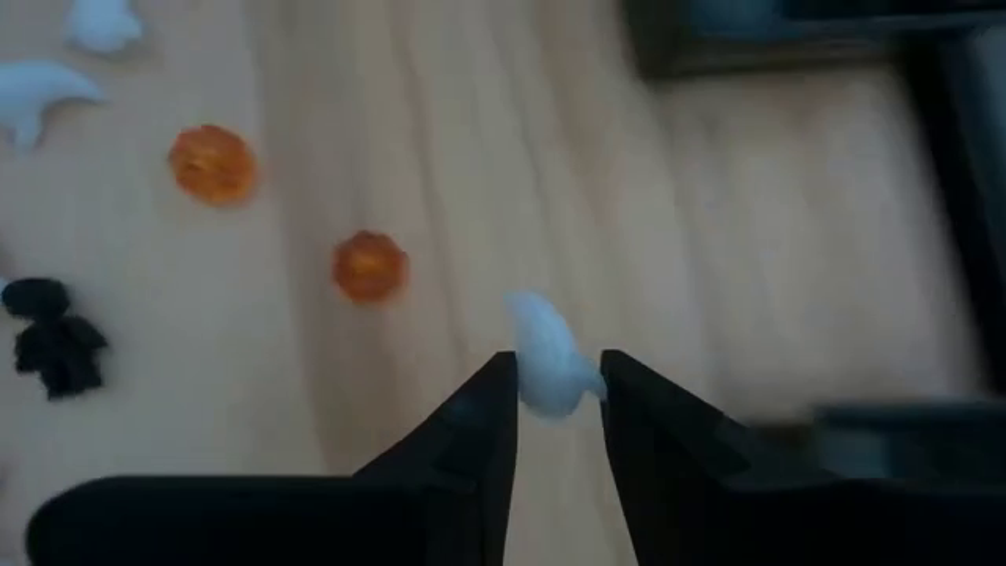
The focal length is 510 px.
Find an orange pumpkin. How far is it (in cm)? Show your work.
Location: (211, 158)
Edges: (198, 197), (230, 133)
Apparent size = sqrt((230 - 198)**2 + (197 - 133)**2) = 72 px
Actual size ~ 2.2 cm
Depth = focal length * actual size / apparent size = 510 * 2.2 / 72 = 15.6 cm
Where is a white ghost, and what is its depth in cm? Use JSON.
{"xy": [557, 371], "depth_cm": 10.8}
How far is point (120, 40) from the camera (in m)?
0.154
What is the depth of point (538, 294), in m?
0.183
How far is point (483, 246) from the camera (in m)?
0.180
